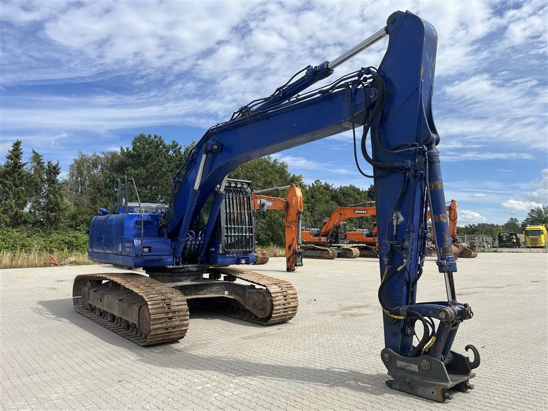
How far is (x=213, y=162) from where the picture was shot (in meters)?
7.66

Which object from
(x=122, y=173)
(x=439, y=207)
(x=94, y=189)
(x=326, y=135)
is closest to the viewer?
(x=439, y=207)

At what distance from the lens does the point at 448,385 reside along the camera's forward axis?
4.34 metres

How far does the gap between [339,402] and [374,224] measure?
2995 cm

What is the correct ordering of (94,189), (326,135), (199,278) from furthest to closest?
1. (94,189)
2. (199,278)
3. (326,135)

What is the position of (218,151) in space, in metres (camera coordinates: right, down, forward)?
(-0.95, -0.92, 7.57)

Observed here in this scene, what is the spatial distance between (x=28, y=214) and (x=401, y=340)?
3585 cm

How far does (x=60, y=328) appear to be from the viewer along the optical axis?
26.6 feet

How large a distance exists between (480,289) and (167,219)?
938 centimetres

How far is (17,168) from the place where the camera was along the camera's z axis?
1288 inches

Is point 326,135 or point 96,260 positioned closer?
point 326,135

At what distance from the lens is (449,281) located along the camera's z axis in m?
4.65

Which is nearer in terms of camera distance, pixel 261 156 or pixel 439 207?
pixel 439 207

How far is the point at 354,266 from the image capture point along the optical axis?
21359 mm

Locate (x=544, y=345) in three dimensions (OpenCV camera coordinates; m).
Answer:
(4.01, 2.08, 6.60)

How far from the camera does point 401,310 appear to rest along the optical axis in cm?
479

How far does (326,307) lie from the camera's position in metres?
9.94

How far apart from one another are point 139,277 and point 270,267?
13090 millimetres

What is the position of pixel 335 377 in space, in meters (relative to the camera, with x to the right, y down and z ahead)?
(0.72, 2.00, 5.17)

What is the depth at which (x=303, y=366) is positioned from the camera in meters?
5.62

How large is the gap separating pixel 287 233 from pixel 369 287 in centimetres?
654

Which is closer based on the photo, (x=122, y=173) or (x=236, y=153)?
(x=236, y=153)

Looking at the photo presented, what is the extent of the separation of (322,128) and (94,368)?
4238mm
